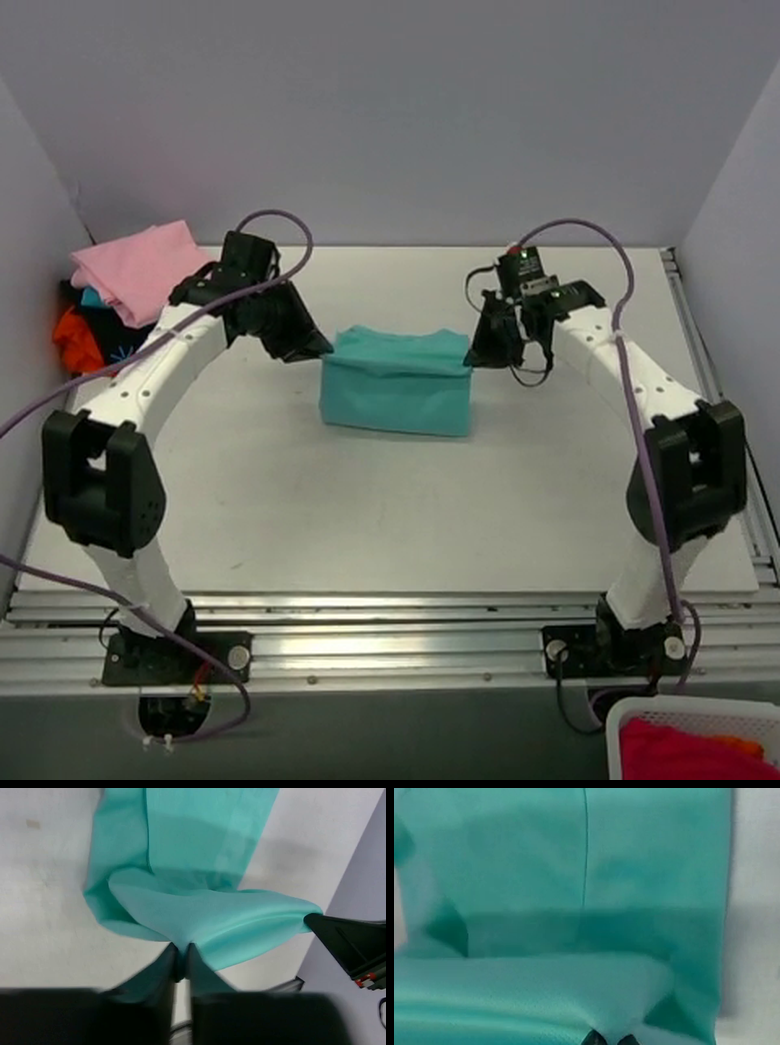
> Tell me the along-axis distance from the gripper's tips to the teal t-shirt @ (x=557, y=841). Use millimeters. Digits only.
155
> Tell me which way, left or right, the TCP should go for the teal t-shirt @ (x=557, y=841).
left
